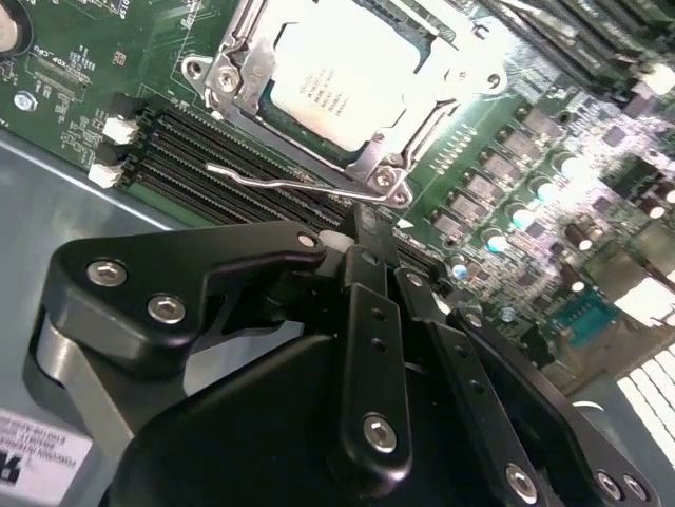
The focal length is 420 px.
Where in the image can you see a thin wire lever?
[275, 185]

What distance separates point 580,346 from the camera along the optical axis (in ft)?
0.665

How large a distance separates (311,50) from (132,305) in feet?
0.366

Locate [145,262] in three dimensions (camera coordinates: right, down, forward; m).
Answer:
(-0.036, 0.002, 0.078)

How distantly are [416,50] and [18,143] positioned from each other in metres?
0.163

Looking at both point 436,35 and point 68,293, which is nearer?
point 68,293

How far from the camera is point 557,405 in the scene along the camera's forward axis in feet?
0.311

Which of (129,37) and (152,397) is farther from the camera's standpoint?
(129,37)

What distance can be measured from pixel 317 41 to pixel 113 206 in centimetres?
10.9

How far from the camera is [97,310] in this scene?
0.216 ft

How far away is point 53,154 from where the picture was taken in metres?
0.176

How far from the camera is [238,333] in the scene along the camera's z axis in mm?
104

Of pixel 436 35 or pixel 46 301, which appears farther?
pixel 436 35

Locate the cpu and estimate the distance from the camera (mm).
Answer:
(335, 76), 148 mm

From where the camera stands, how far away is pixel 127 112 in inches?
5.80

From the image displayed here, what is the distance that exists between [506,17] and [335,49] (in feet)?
0.195

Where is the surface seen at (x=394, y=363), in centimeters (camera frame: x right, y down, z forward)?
(1.1, 2.1, 8.0)

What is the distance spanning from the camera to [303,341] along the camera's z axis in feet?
0.281

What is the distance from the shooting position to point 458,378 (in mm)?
83
